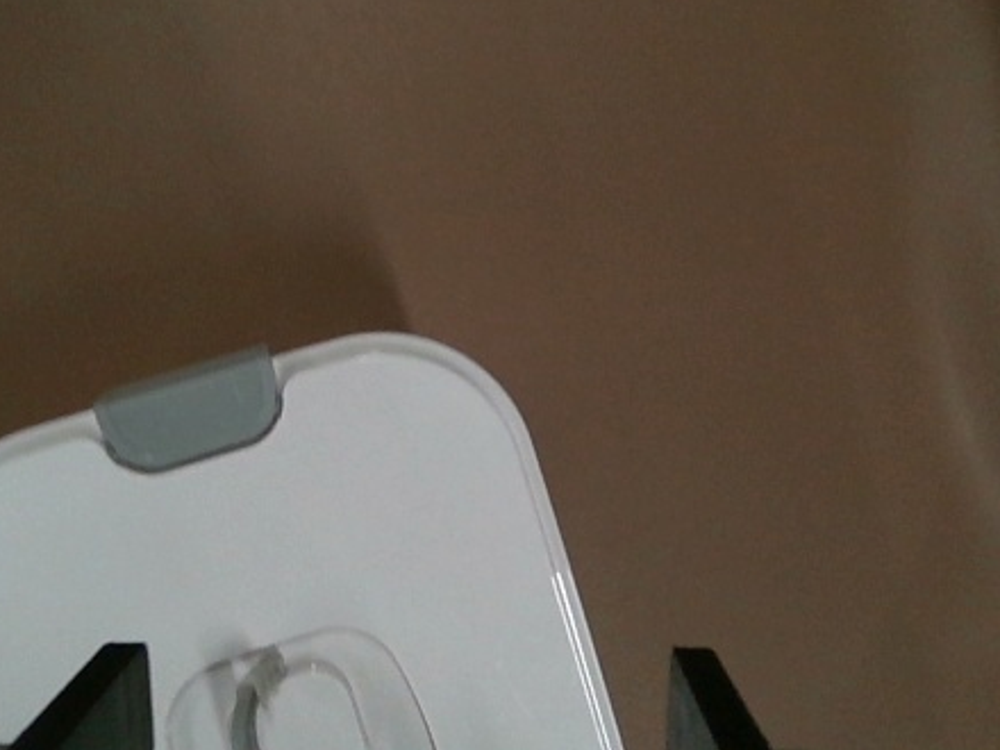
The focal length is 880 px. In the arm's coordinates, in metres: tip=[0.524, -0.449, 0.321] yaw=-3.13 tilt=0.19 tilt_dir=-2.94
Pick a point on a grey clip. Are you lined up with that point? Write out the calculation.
Grey clip: pixel (167, 421)
Where the gripper would land: (355, 506)
Error right in the image ≈ -0.066 m
Error up in the image ≈ 0.035 m
Image right, in the arm's axes = (cos(yaw), sin(yaw)) = (cos(-3.13), sin(-3.13)) = (-1.000, -0.012)
Image up, in the arm's axes = (-sin(yaw), cos(yaw)) = (0.012, -1.000)
Move = error right * image right + error up * image up = -0.066 * (-1.000, -0.012) + 0.035 * (0.012, -1.000) = (0.066, -0.034) m
Goal = tip + move = (0.524, -0.449) + (0.066, -0.034) = (0.590, -0.483) m
Length of the move = sqrt(0.066^2 + (-0.034)^2) = 0.074 m
Lined up (within 0.02 m)? 0.074 >= 0.02, so no
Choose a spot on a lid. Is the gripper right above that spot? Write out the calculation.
Lid: pixel (317, 528)
Where the gripper would land: (355, 506)
Error right in the image ≈ -0.014 m
Error up in the image ≈ -0.008 m
Image right, in the arm's axes = (cos(yaw), sin(yaw)) = (cos(-3.13), sin(-3.13)) = (-1.000, -0.012)
Image up, in the arm's axes = (-sin(yaw), cos(yaw)) = (0.012, -1.000)
Move = error right * image right + error up * image up = -0.014 * (-1.000, -0.012) + (-0.008) * (0.012, -1.000) = (0.014, 0.008) m
Goal = tip + move = (0.524, -0.449) + (0.014, 0.008) = (0.538, -0.441) m
Length of the move = sqrt(0.014^2 + 0.008^2) = 0.016 m
Lined up (within 0.02 m)? 0.016 < 0.02, so yes
